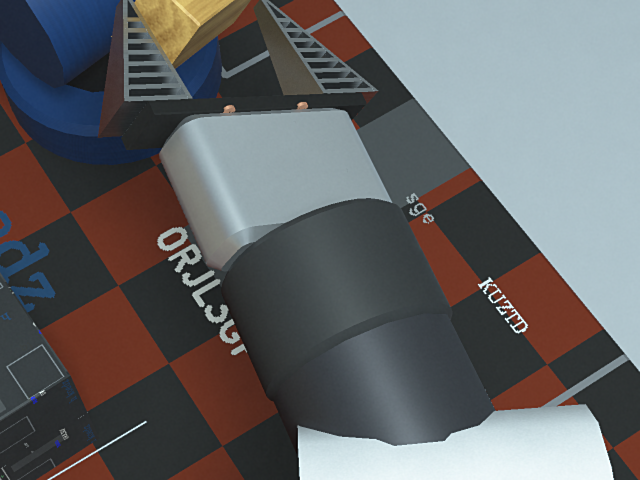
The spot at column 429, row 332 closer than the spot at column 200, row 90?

yes

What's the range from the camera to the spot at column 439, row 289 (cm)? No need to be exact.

About 49 cm from the camera.

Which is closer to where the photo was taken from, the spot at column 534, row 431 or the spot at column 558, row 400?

Closer: the spot at column 534, row 431

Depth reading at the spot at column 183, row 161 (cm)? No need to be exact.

It's 50 cm away.

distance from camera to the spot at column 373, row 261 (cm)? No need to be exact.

Around 47 cm.

